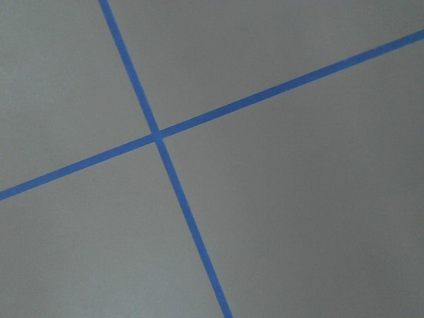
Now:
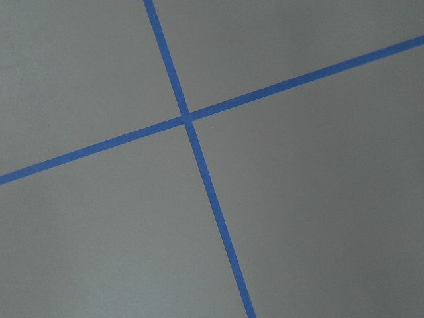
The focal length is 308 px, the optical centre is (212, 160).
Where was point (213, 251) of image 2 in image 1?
[190, 265]
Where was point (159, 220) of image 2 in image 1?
[136, 237]
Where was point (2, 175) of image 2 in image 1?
out of view
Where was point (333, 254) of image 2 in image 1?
[309, 263]
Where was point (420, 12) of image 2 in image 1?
[381, 20]
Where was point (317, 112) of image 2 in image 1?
[284, 124]
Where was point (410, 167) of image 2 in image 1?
[379, 174]
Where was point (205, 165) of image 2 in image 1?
[178, 181]
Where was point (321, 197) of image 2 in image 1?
[294, 207]
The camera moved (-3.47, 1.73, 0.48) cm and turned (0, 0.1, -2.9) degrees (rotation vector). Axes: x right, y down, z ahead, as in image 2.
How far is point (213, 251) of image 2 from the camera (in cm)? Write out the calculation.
Match in image 1: (190, 265)
Lens distortion: small
With the camera's turn undone = (190, 265) rotated by (0, -0.1, 2.9) degrees = (184, 264)
Parallax in x = 184 - 213 = -29 px
Pixels from centre = 184 - 212 = -28 px
Depth = (focal length × move right - pixels from centre × move ahead) / parallax = (308 × (-3.47) - (-28) × 0.48) / (-29) = (-1068.76 - (-13.44)) / (-29) = -1055.32 / (-29) = 36.4 cm
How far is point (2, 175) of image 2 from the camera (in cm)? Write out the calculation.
Match in image 1: out of view, so can't triangulate
Depth ≈ 37.3 cm
